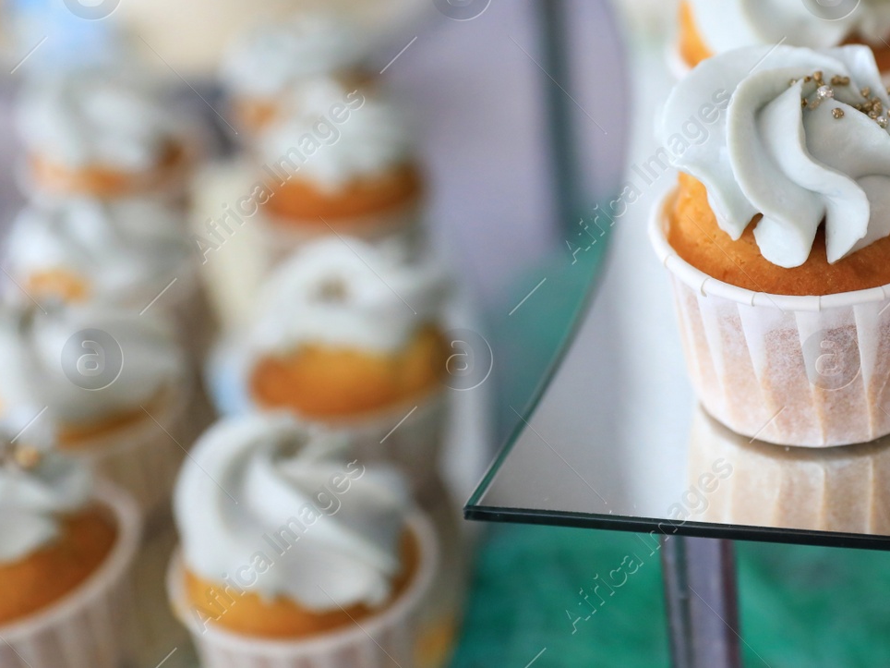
Q1. What's the depth of the point at column 860, row 149 in this frame? (Unit: centimetres) No need to be exact.
A1. 38 cm

Q2. Tell me how far into the scene the cupcake at column 809, row 244 sits, measured from the camera. (Unit: centimetres) No need to be exact.
A2. 38 cm

Q3. So how far away from us is the white buttercream swirl at column 801, row 147 in this picture? (Unit: centimetres) No need to be exact.
A3. 38 cm

Q4. How far are the cupcake at column 809, row 244 and the paper cupcake liner at column 818, row 346 from each other? (Unit: centimetres) No need to be exact.
A4. 2 cm

Q5. What depth would a depth sensor at the camera report for the paper cupcake liner at column 818, row 346? (Unit: centimetres) No need to be exact.
A5. 38 cm

Q6. distance the point at column 887, row 406 and the point at column 802, row 276
(Unit: centimetres) No need to be exact.
A6. 3 cm

Q7. What's the z-distance of the point at column 887, row 406 from the camera? (Unit: centimetres) No need to be exact.
A7. 39 cm

